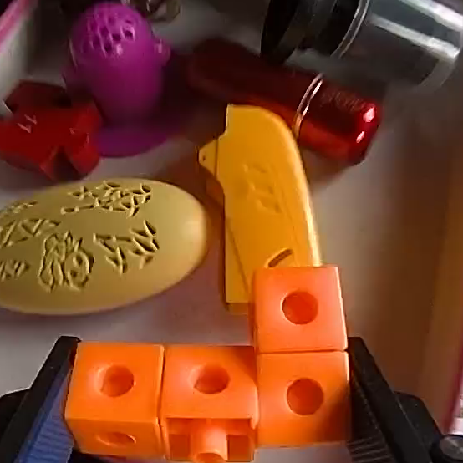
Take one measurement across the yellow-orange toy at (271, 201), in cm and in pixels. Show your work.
Real size ~ 2.6 cm
Edge pixels: (224, 210), (309, 194)
Apparent size = sqrt((309 - 224)**2 + (210 - 194)**2) = 86 px
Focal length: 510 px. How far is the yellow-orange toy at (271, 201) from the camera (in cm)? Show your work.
Distance = focal length * real size / apparent size = 510 * 2.6 / 86 = 15.4 cm
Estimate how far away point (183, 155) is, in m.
0.19
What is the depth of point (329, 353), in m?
0.10
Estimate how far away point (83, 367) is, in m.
0.10
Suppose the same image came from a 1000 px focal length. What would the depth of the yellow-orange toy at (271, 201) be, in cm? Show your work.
Distance = focal length * real size / apparent size = 1000 * 2.6 / 86 = 30.2 cm
